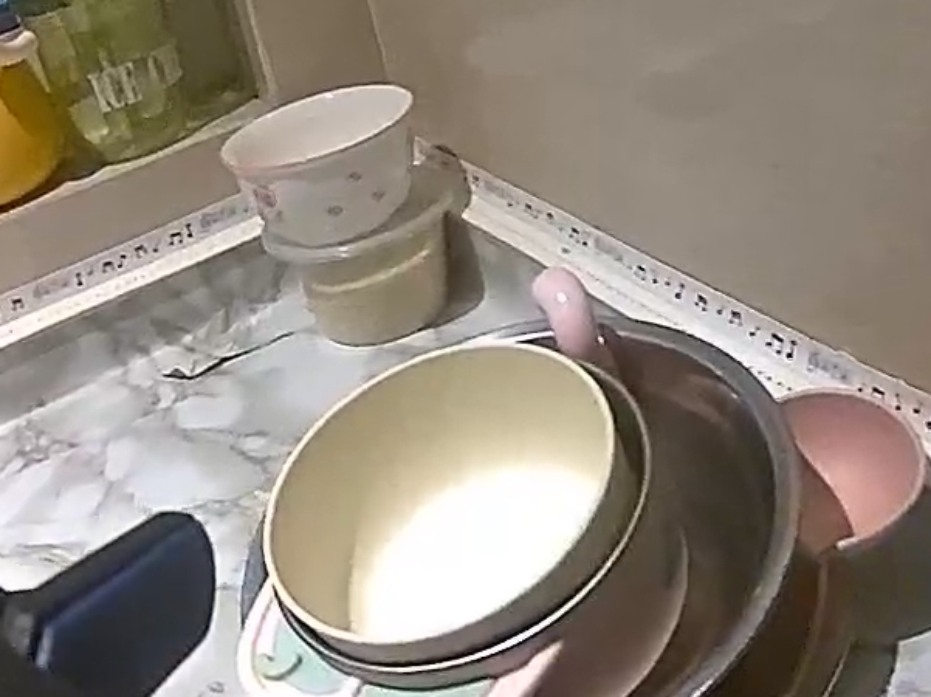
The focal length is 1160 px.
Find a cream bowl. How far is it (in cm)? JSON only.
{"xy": [471, 484], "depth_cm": 35.8}
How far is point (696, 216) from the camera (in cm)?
48.5
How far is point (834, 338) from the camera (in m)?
0.43
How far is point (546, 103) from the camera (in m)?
0.56
